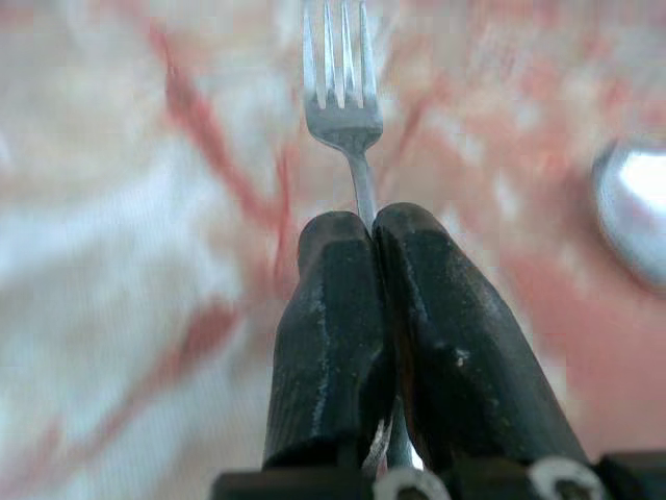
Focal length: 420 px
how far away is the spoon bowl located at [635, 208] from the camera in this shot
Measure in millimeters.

125

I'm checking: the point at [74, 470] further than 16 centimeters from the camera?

no

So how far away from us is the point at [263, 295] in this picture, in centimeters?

13.4

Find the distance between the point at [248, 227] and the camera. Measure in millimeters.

154

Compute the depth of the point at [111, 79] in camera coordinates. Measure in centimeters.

22.9

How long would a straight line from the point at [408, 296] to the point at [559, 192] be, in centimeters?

12.2

